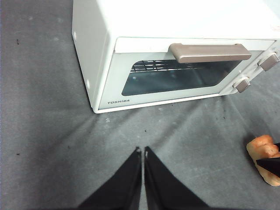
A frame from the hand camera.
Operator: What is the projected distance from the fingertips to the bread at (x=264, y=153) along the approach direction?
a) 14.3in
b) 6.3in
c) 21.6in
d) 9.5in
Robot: d
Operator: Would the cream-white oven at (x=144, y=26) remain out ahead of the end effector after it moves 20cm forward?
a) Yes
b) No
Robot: b
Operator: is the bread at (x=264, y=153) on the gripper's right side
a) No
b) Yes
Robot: b
